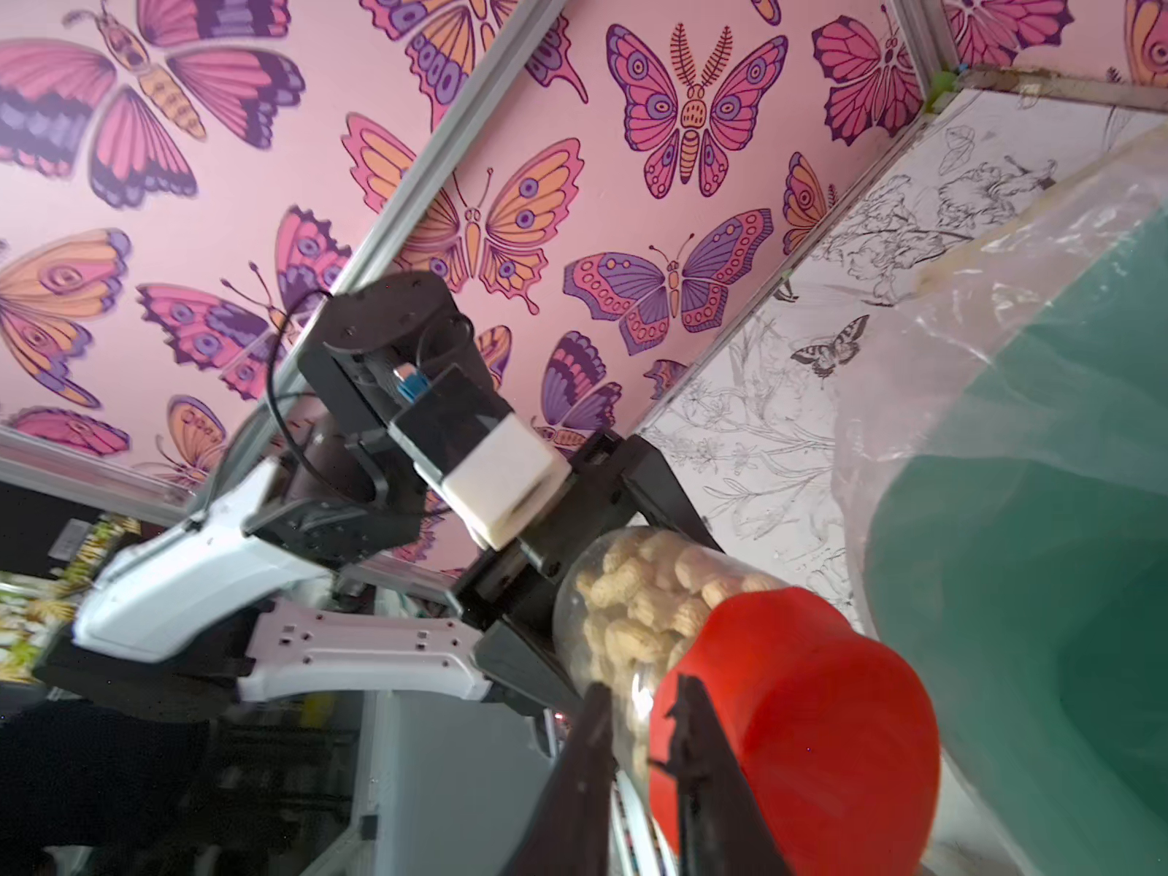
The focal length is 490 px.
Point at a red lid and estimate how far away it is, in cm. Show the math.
Position in the image: (822, 704)
Opposite edges: (691, 648), (930, 826)
Size in pixels = √((930 - 691)² + (826 - 648)²) = 298 px
Actual size ≈ 5.8 cm
Depth = focal length × actual size / size in pixels = 490 × 5.8 / 298 = 9.5 cm
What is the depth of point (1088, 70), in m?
0.493
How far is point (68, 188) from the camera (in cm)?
44.9
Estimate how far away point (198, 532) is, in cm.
28.3
